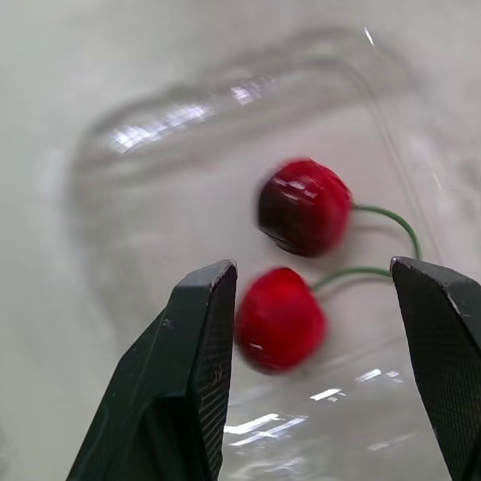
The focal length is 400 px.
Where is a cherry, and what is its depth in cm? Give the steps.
Location: (305, 199)
Endpoints: (270, 177), (341, 240)
Size in the image = sqrt((341 - 270)**2 + (240 - 177)**2) = 95 px
True size ~ 3.2 cm
Depth = focal length * true size / size in the image = 400 * 3.2 / 95 = 13.5 cm
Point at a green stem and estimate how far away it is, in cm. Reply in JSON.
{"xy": [373, 270], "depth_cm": 14.1}
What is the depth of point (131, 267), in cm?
14.1
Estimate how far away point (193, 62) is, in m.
0.14
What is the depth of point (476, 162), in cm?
13.9
